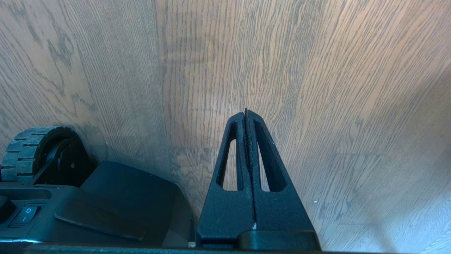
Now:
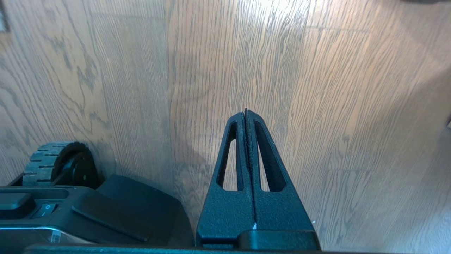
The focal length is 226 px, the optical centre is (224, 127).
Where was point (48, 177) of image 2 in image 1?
[30, 170]
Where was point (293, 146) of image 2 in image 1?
[300, 130]
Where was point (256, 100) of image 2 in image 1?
[262, 80]
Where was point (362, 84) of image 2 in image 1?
[387, 63]
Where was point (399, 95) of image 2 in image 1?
[428, 75]
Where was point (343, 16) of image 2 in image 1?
out of view
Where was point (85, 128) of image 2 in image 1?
[68, 111]
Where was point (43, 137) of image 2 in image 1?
[22, 119]
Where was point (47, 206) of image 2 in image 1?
[28, 210]
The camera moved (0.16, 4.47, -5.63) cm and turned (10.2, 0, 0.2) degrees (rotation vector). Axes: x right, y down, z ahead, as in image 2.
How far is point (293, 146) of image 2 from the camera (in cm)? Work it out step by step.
Match in image 1: (300, 130)
Lens distortion: small
With the camera's turn undone = (300, 130) rotated by (-10.2, 0, -0.2) degrees = (301, 170)
Shift in y = 170 - 146 = 24 px
Pixels from centre = 170 - 127 = 43 px
Depth = (focal length * move down - pixels from centre * move ahead) / shift = (226 * 4.47 - 43 * (-5.63)) / 24 = (1010.22 - (-242.09)) / 24 = 1252.31 / 24 = 52.2 cm
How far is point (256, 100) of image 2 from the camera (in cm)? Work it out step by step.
Match in image 1: (262, 80)
Lens distortion: small
With the camera's turn undone = (262, 80) rotated by (-10.2, 0, -0.2) degrees = (261, 121)
Shift in y = 121 - 100 = 21 px
Pixels from centre = 121 - 127 = -6 px
Depth = (focal length * move down - pixels from centre * move ahead) / shift = (226 * 4.47 - (-6) * (-5.63)) / 21 = (1010.22 - 33.78) / 21 = 976.44 / 21 = 46.5 cm
